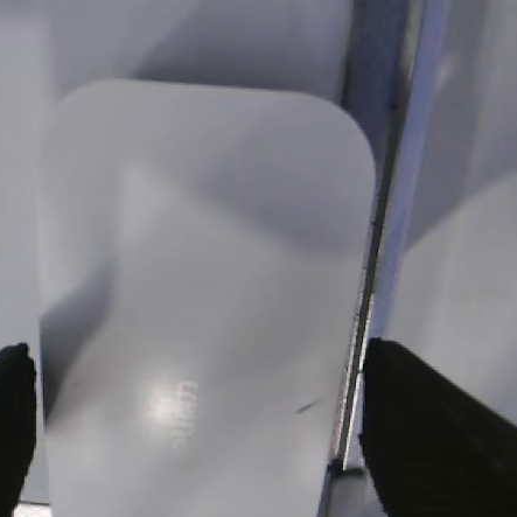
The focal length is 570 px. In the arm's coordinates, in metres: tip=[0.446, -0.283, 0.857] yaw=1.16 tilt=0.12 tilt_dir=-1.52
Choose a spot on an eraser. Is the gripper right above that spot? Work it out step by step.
Eraser: pixel (198, 328)
Spot straight below the gripper: (195, 378)
Gap right in the image: about 0.001 m
Gap up in the image: about 0.017 m
Image right, in the arm's axes = (cos(yaw), sin(yaw)) = (cos(1.16), sin(1.16)) = (0.399, 0.917)
Image up, in the arm's axes = (-sin(yaw), cos(yaw)) = (-0.917, 0.399)
Move = gap right * image right + gap up * image up = 0.001 * (0.399, 0.917) + 0.017 * (-0.917, 0.399) = (-0.015, 0.008) m
Goal = tip + move = (0.446, -0.283) + (-0.015, 0.008) = (0.431, -0.275) m
Length of the move = sqrt((-0.015)^2 + 0.008^2) = 0.017 m
Lined up (within 0.02 m)? 0.017 < 0.02, so yes
